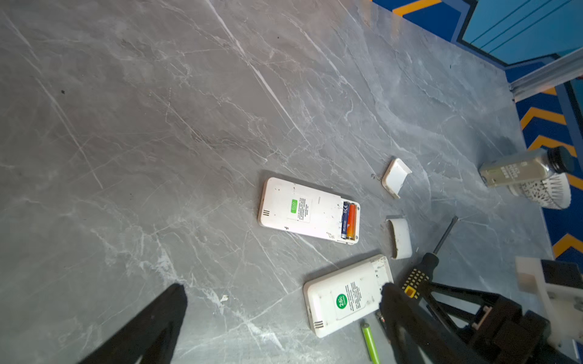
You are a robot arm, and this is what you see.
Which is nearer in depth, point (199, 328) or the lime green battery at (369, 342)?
point (199, 328)
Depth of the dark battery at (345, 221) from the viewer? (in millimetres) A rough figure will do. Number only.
270
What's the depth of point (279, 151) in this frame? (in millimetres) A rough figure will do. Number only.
272
